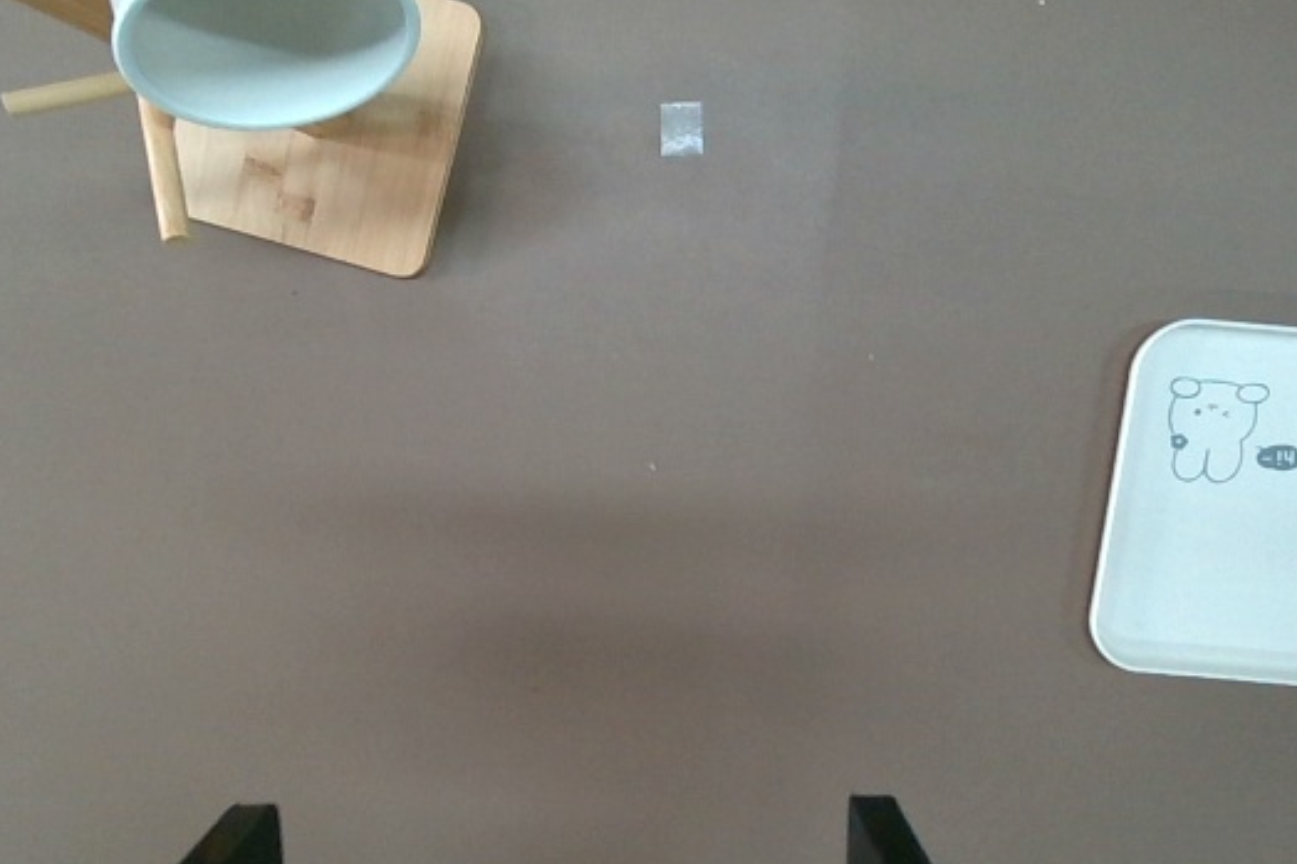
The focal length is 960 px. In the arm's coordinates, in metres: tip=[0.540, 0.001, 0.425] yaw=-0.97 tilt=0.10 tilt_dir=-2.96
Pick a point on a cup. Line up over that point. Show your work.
Cup: pixel (263, 8)
Going straight down, the gripper lands at: (643, 434)
Offset right in the picture ≈ -0.123 m
Offset up in the picture ≈ 0.189 m
Picture right, in the arm's axes = (cos(yaw), sin(yaw)) = (cos(-0.97), sin(-0.97)) = (0.565, -0.825)
Picture up, in the arm's axes = (-sin(yaw), cos(yaw)) = (0.825, 0.565)
Move = offset right * picture right + offset up * picture up = -0.123 * (0.565, -0.825) + 0.189 * (0.825, 0.565) = (0.086, 0.208) m
Target = tip + move = (0.540, 0.001) + (0.086, 0.208) = (0.626, 0.209) m
Distance to move = sqrt(0.086^2 + 0.208^2) = 0.225 m
Lined up to begin with (within 0.02 m)? 0.225 >= 0.02, so no
